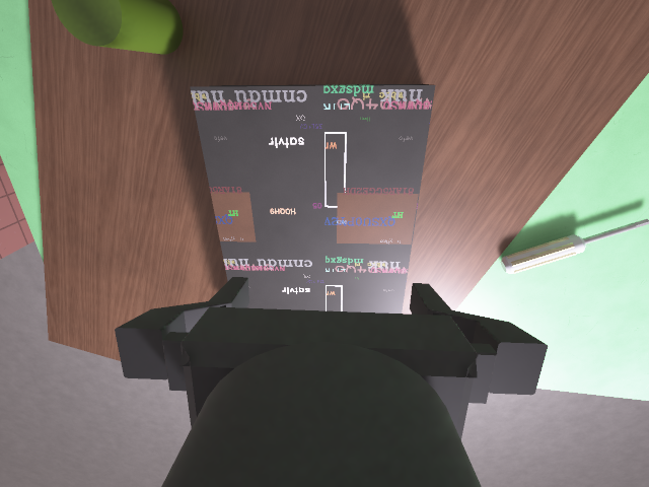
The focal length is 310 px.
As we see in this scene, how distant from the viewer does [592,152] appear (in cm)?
24.0

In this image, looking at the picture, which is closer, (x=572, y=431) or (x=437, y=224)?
(x=437, y=224)

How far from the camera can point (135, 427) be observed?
189.1cm

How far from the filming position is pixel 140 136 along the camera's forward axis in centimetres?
24.8

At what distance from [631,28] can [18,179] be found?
0.486 m

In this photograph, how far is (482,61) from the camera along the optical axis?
21.2cm

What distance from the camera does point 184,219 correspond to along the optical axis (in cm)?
28.2

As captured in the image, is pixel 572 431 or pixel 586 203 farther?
pixel 572 431

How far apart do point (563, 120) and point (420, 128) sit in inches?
4.64

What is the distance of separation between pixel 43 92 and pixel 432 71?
0.294 metres

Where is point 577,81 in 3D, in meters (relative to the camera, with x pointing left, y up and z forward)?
(-0.179, 0.114, 0.216)

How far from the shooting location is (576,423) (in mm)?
1672

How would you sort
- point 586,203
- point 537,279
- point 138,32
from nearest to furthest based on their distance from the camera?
point 138,32 < point 586,203 < point 537,279

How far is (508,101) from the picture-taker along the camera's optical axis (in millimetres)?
224

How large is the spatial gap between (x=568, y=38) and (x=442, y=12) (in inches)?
3.41

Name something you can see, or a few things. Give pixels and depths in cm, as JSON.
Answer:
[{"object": "cylinder", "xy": [123, 23], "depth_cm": 15.6}, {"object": "screwdriver", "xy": [558, 250], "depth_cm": 26.3}, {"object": "book", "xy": [316, 189], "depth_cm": 22.7}]

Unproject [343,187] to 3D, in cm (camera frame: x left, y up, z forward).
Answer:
(-1.4, 4.1, 22.5)

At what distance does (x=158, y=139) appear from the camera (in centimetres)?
24.8
